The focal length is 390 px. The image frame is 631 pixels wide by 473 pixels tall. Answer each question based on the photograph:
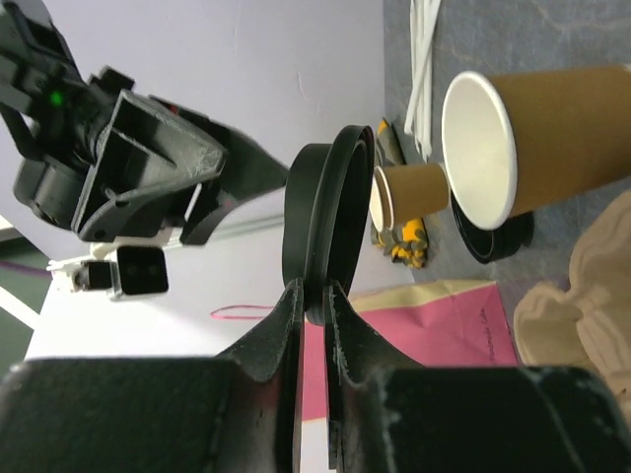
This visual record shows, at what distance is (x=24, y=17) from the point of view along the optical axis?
0.287m

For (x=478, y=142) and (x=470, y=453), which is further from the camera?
(x=478, y=142)

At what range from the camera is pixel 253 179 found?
261 millimetres

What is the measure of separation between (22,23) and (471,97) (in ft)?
1.052

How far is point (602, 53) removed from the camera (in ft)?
0.747

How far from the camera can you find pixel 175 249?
3.335 ft

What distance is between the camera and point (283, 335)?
0.089 m

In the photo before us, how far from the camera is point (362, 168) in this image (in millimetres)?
189

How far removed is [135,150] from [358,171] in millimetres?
148

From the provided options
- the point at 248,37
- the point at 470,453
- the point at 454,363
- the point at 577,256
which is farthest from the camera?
the point at 248,37

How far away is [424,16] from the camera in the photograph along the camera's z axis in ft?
1.529

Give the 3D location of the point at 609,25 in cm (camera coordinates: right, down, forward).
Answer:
(16.6, -12.3, 22.0)

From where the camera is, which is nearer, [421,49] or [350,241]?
[350,241]

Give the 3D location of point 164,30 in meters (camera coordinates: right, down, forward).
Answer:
(-0.271, -0.359, 0.660)

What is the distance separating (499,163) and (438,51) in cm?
33.9

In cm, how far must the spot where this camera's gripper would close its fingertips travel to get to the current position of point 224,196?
15.5

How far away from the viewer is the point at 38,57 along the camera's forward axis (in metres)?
0.286

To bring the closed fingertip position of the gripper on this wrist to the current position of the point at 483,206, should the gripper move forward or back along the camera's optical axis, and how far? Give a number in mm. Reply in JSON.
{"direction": "forward", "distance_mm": 70}

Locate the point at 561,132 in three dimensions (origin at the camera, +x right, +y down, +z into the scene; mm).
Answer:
(116, -51, 184)

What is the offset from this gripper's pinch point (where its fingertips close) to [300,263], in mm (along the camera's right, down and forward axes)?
(-6, -9, -4)

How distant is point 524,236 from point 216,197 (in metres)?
0.271

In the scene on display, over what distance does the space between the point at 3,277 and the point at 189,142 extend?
250.7 centimetres

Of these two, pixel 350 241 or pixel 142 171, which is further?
pixel 142 171

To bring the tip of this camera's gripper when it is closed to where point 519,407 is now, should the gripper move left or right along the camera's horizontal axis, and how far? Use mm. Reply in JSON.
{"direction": "right", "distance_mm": 18}

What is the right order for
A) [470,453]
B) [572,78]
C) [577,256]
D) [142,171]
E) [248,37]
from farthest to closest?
[248,37]
[142,171]
[577,256]
[572,78]
[470,453]

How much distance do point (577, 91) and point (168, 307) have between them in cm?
90.5

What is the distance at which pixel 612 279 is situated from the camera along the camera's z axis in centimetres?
21.4
